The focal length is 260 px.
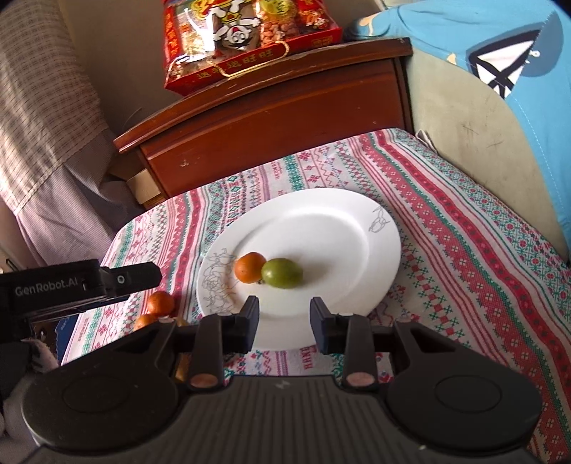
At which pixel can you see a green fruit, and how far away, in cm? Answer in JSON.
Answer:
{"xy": [282, 272], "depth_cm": 22.3}

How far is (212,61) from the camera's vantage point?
1.509ft

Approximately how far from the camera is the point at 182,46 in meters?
0.443

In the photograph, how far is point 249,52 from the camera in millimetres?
450

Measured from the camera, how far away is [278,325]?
0.205 m

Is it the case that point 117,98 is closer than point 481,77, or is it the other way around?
point 481,77

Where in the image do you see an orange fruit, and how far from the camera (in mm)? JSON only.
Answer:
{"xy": [251, 272], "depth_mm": 243}

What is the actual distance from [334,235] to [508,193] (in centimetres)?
20.4

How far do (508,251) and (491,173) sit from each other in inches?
4.25

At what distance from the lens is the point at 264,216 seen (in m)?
0.322

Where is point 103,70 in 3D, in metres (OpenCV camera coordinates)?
(-0.568, -0.539, 0.572)

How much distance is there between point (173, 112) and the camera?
0.339 m

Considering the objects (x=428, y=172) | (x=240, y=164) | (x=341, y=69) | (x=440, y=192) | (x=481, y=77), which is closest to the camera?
(x=481, y=77)

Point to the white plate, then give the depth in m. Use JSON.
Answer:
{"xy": [343, 228], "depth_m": 0.268}

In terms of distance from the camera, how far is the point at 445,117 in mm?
282

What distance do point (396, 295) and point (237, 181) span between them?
0.299 metres

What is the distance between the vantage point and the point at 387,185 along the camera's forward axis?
304mm

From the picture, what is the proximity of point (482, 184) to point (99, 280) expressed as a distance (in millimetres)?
376

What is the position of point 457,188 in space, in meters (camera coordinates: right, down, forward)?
(0.195, -0.057, 0.245)

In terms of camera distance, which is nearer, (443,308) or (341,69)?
(443,308)
